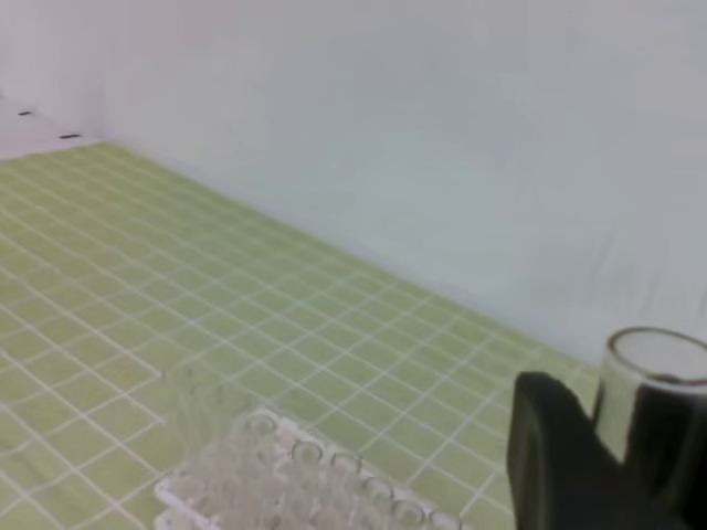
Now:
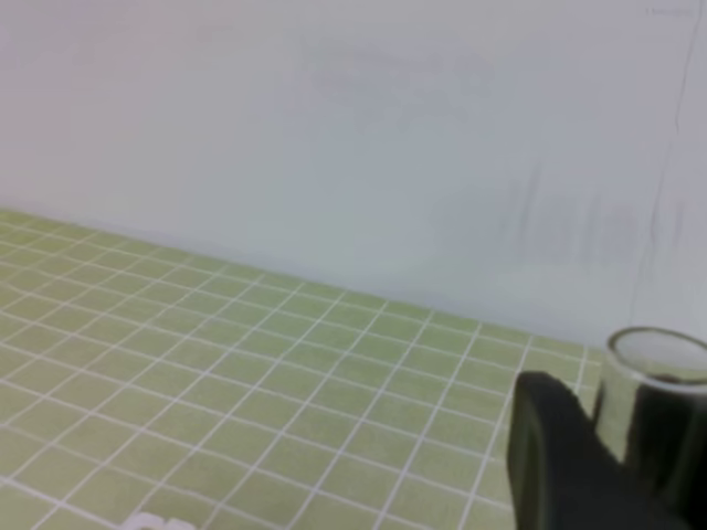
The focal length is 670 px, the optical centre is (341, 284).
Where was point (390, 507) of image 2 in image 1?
[434, 459]
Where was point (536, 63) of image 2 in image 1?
[630, 141]
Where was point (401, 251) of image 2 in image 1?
[487, 271]
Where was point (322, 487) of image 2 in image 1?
[385, 433]
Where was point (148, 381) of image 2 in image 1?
[268, 329]
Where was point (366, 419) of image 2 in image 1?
[428, 394]
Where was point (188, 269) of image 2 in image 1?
[309, 250]
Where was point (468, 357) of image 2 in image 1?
[524, 369]
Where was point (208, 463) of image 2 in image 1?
[304, 396]
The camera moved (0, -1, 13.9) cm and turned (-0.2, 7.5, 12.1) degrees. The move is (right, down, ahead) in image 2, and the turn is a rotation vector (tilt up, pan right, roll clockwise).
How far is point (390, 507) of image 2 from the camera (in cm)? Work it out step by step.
In image 1: (434, 459)
Lens distortion: small
With the camera's turn undone = (434, 459) rotated by (0.2, -7.5, -12.1) degrees = (380, 440)
Parallax in y = 440 - 507 = -67 px
Pixels from centre = 440 - 284 = 156 px
Depth = (focal length · move down - pixels from centre · move ahead) / parallax = (670 · (-1) - 156 · 13.9) / (-67) = (-670 - 2168.4) / (-67) = -2838.4 / (-67) = 42.4 cm
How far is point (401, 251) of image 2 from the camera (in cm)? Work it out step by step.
In image 1: (487, 271)
Lens distortion: small
With the camera's turn undone = (487, 271) rotated by (0.2, -7.5, -12.1) degrees = (392, 248)
Parallax in x = 392 - 401 = -9 px, too small to triangulate
Depth ≈ 65.7 cm
